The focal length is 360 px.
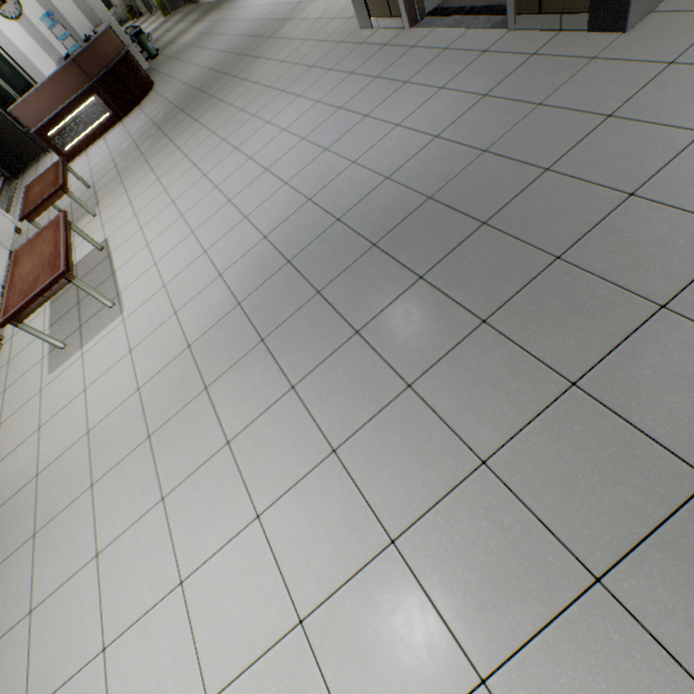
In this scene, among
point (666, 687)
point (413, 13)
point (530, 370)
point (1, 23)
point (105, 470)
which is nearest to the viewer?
point (666, 687)

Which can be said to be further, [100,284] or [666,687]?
[100,284]

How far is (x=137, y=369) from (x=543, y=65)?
3.89 metres

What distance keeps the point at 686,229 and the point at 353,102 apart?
10.6ft

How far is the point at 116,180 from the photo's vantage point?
19.3 feet

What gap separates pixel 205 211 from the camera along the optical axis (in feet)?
12.8

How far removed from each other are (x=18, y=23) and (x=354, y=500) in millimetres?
13425

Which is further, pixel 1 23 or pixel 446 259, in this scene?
pixel 1 23

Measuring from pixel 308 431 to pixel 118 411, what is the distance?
5.60 feet

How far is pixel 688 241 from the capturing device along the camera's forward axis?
5.36 feet

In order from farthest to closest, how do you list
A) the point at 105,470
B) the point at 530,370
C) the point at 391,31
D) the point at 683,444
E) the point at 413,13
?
the point at 391,31
the point at 413,13
the point at 105,470
the point at 530,370
the point at 683,444

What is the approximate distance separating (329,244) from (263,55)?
212 inches

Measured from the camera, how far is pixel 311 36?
5468mm

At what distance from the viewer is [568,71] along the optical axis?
2590 millimetres

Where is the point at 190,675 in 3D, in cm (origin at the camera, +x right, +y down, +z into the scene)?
(-68, 142, 156)

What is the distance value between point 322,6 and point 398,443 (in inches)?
295

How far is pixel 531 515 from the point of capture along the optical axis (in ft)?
4.44

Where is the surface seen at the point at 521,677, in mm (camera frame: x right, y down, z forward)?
(555, 1051, 1149)

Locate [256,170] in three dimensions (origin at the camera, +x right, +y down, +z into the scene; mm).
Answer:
(-963, -1884, 3892)

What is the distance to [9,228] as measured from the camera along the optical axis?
6302 millimetres

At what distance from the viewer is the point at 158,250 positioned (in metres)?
3.88

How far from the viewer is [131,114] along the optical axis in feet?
26.3

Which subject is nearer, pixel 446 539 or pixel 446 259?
pixel 446 539
